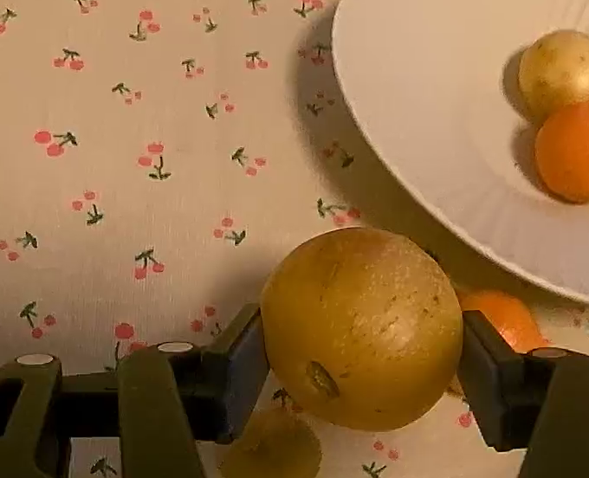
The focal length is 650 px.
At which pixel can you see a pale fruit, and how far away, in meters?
[570,74], 0.265 meters

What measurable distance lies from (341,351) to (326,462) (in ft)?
0.273

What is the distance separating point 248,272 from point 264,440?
0.068m

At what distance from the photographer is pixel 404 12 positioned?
278 mm

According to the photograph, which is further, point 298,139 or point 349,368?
point 298,139

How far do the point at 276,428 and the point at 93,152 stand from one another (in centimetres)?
12.7

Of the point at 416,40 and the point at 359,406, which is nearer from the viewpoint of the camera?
the point at 359,406

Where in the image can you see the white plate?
(443, 66)

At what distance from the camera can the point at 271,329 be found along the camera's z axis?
14.1 cm

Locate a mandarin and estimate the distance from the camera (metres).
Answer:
(581, 152), 0.246 metres

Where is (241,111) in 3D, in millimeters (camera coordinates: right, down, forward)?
(-23, -53, 266)

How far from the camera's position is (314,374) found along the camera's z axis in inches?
5.28

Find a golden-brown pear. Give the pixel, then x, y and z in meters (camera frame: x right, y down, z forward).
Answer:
[362,326], at (0.013, 0.018, 0.128)

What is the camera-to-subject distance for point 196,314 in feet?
0.705

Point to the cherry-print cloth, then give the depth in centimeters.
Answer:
(35, 118), 24.2 centimeters

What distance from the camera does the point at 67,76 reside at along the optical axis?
0.844ft

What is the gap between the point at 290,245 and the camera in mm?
237

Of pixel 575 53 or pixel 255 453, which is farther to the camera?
pixel 575 53

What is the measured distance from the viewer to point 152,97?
261 mm

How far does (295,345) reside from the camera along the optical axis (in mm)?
136

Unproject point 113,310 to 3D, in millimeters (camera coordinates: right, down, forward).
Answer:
(-60, 24, 209)

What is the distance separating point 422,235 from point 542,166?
0.204ft
